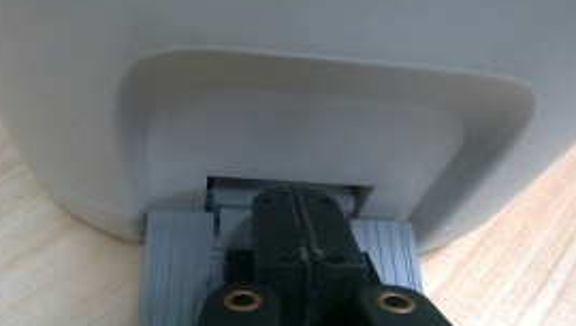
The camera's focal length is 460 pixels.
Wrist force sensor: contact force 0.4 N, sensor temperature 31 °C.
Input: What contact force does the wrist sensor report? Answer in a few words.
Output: 0.4 N
Input: The pedal at pixel [182, 261] — depth?
Output: 9.2 cm.
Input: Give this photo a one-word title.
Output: Pedal
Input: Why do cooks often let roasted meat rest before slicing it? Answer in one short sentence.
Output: Resting helps the meat keep more of its juices when it is cut.
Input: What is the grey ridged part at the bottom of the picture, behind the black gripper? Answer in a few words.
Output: A grey foot pedal
Input: From where this photo was taken, how far away is the spot at [26, 271]?
Output: 11.8 cm.
Input: What's the distance to the spot at [229, 20] from the camera position?
Output: 6.4 cm.
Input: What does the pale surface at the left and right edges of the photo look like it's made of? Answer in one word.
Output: Wood
